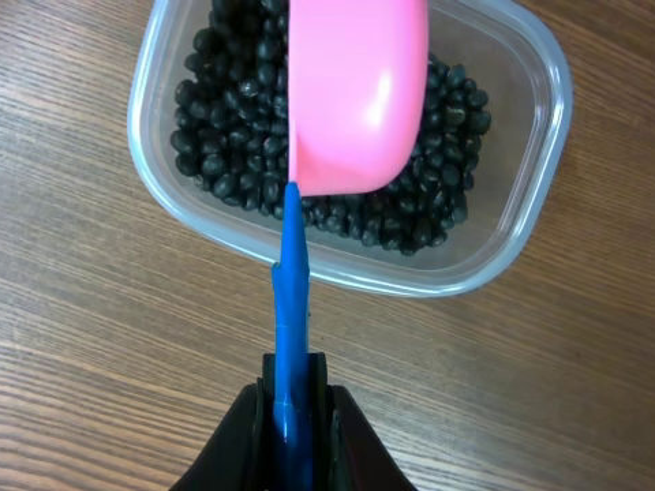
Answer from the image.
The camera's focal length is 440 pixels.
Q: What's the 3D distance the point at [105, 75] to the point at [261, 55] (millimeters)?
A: Approx. 87 millimeters.
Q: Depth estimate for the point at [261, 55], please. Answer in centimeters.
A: Approx. 18.6 centimeters.
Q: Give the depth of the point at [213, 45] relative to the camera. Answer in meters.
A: Approx. 0.174 meters.
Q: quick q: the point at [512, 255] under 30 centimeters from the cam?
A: Yep.
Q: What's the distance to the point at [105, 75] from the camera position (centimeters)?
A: Approx. 21.3 centimeters.
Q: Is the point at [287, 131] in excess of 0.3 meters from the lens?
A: Nope.
